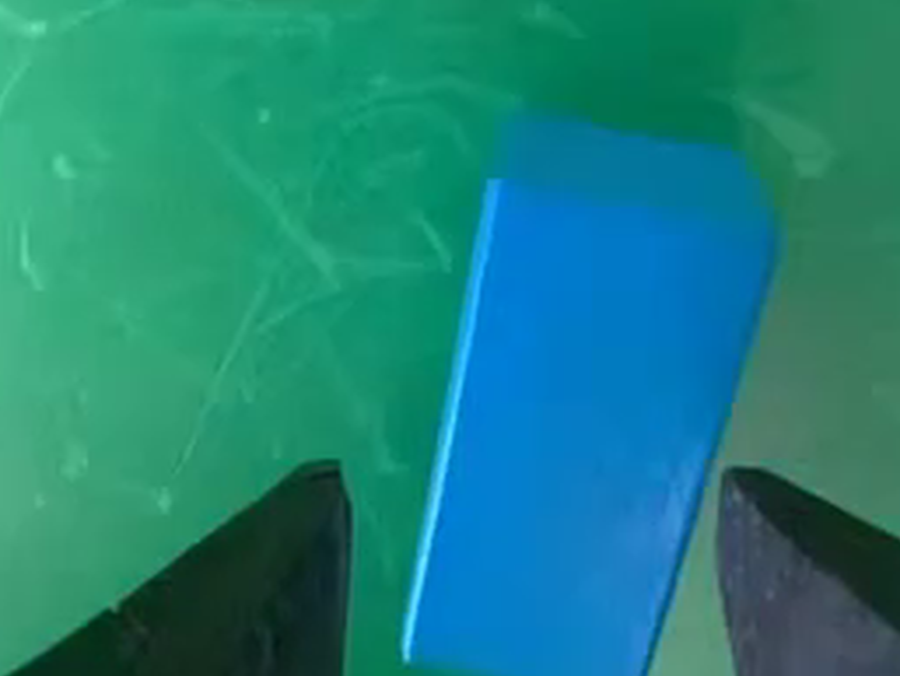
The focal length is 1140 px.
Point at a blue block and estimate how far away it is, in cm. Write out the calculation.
Pixel: (621, 257)
Endpoints: (452, 385), (718, 433)
Apparent span = √((718 − 452)² + (433 − 385)²) = 270 px
Physical span ≈ 2.7 cm
Depth = focal length × physical span / apparent span = 1140 × 2.7 / 270 = 11.4 cm
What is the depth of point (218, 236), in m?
0.144
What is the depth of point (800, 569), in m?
0.085
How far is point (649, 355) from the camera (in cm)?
11.1
